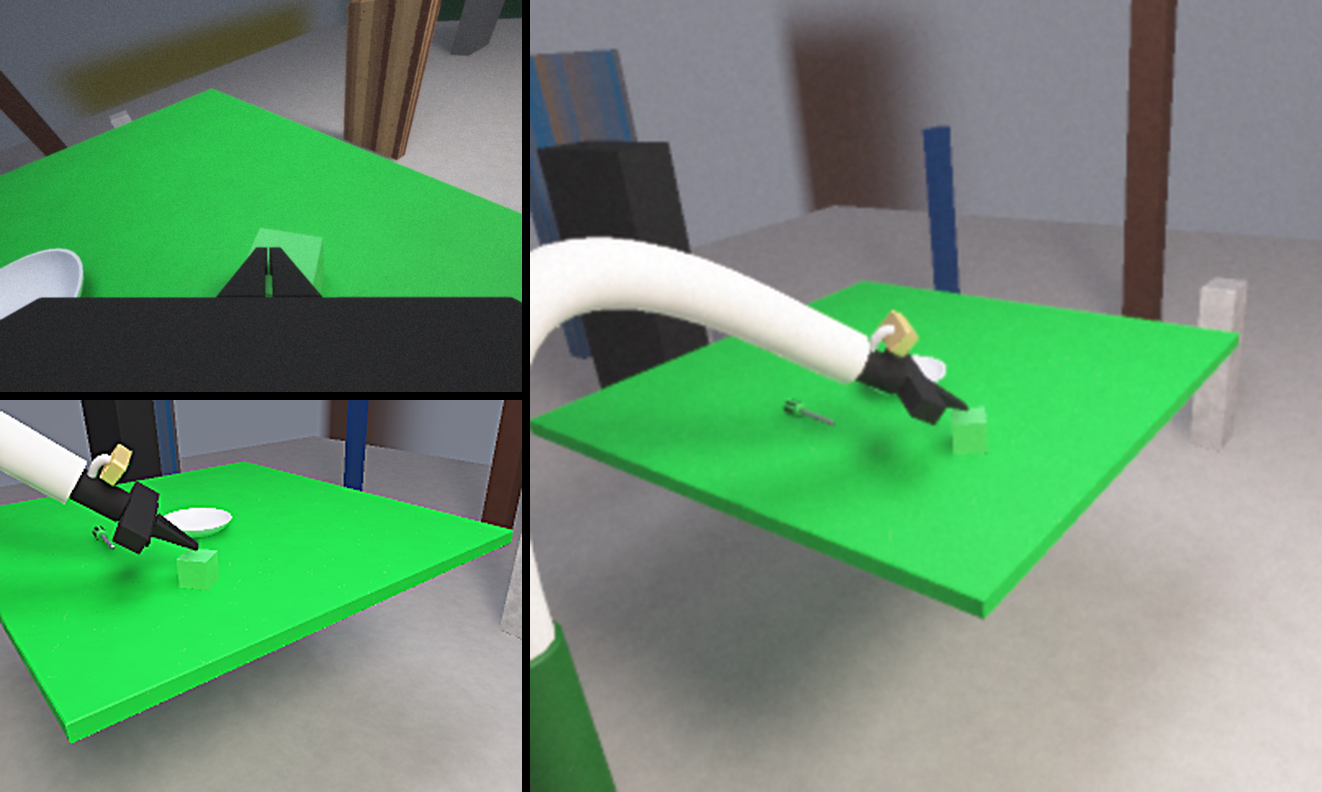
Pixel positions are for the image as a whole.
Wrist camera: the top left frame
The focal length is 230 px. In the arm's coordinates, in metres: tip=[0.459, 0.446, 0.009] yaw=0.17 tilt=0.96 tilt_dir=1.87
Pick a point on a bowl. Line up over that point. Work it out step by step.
Bowl: at (40, 278)
Going straight down, the gripper lands at: (271, 259)
Error right in the picture ≈ -0.272 m
Error up in the picture ≈ 0.033 m (measured parallel to the ground, though from here the point appears below the landing spot)
Picture right, in the arm's axes = (cos(yaw), sin(yaw)) = (cos(0.17), sin(0.17)) = (0.986, 0.169)
Picture up, in the arm's axes = (-sin(yaw), cos(yaw)) = (-0.169, 0.986)
Move = error right * picture right + error up * picture up = -0.272 * (0.986, 0.169) + 0.033 * (-0.169, 0.986) = (-0.274, -0.013) m
New position = tip + move = (0.459, 0.446) + (-0.274, -0.013) = (0.185, 0.433) m
Length of the move = sqrt((-0.274)^2 + (-0.013)^2) = 0.274 m
Lined up already (within 0.02 m)? 0.274 >= 0.02, so no
